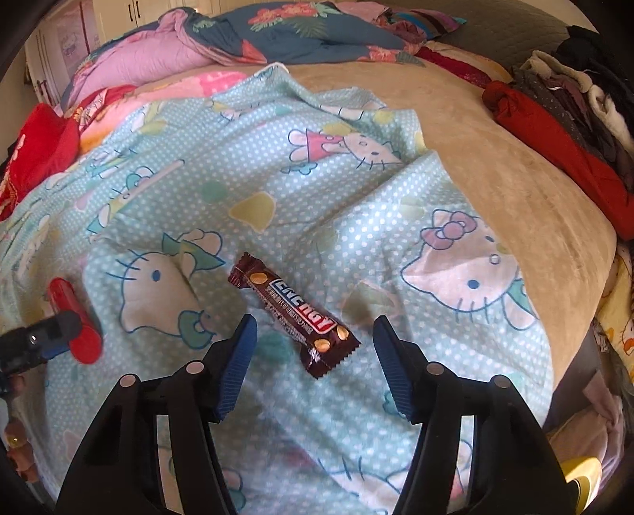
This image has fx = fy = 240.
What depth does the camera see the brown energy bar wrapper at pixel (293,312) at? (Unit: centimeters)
The depth is 12 centimeters.
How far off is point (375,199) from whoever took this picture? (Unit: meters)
The depth is 0.16 meters.
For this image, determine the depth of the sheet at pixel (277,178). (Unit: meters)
0.18 meters or so.
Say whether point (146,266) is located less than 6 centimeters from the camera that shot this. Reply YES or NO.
NO
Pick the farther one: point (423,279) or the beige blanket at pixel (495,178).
The beige blanket at pixel (495,178), it's more distant.
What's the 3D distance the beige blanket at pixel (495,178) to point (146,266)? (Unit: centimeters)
approx 36 centimeters
